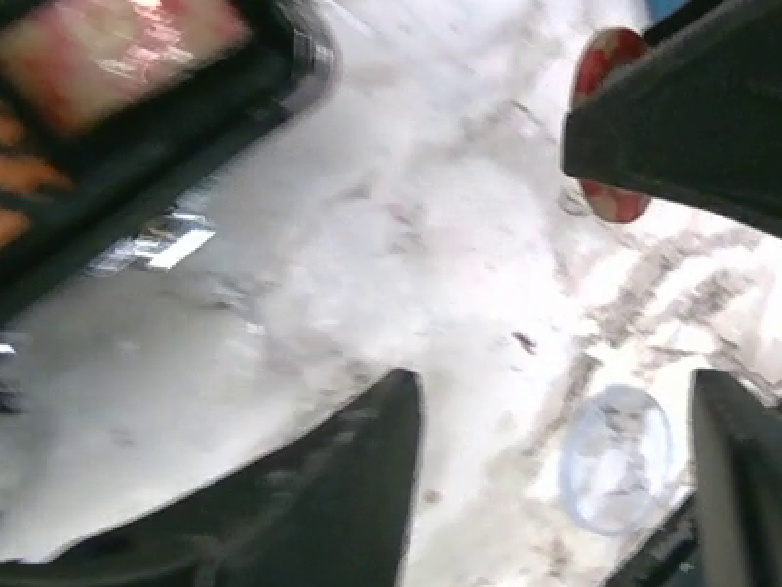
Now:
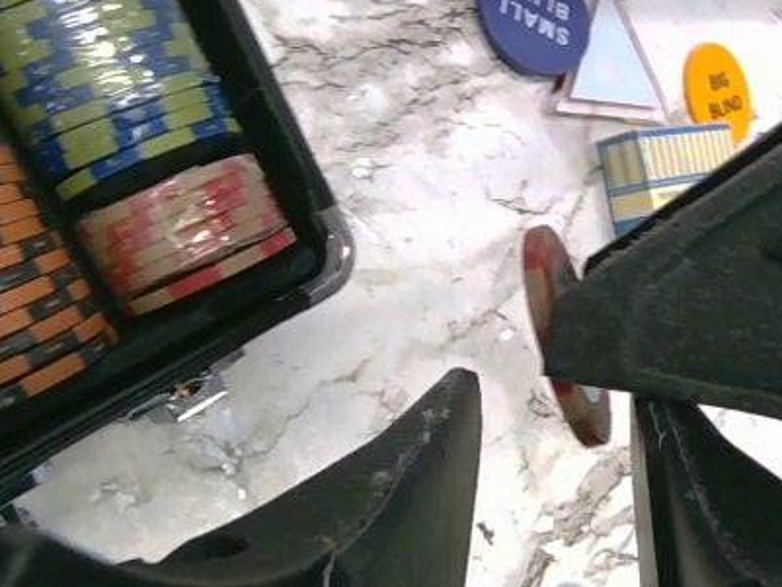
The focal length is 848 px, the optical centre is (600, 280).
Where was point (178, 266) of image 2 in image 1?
[116, 93]
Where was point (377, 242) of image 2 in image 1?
[368, 34]
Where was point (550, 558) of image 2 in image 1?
[595, 362]
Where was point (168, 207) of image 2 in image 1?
[91, 24]
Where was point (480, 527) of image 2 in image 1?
[518, 337]
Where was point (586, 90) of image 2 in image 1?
out of view
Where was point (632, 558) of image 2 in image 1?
[682, 353]
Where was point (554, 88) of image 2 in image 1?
out of view
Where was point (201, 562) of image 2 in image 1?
on the gripper
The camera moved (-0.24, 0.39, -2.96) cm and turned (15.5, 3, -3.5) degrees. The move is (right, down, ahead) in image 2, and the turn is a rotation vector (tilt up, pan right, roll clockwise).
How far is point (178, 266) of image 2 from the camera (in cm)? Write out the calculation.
Match in image 1: (116, 93)
Lens distortion: small
Without the rotation = (116, 93) rotated by (-15.5, -3, 3.5) degrees = (75, 293)
Shift in x = 75 - 178 = -103 px
Pixels from centre = 75 - 600 = -525 px
Depth = (focal length * move right - pixels from centre * move ahead) / shift = (848 * (-0.24) - (-525) * (-2.96)) / (-103) = (-203.52 - 1554) / (-103) = -1757.52 / (-103) = 17.1 cm
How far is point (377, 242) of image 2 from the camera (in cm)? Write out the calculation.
Match in image 1: (368, 34)
Lens distortion: small
Without the rotation = (368, 34) rotated by (-15.5, -3, 3.5) degrees = (338, 254)
Shift in x = 338 - 377 = -39 px
Pixels from centre = 338 - 600 = -262 px
Depth = (focal length * move right - pixels from centre * move ahead) / shift = (848 * (-0.24) - (-262) * (-2.96)) / (-39) = (-203.52 - 775.52) / (-39) = -979.04 / (-39) = 25.1 cm
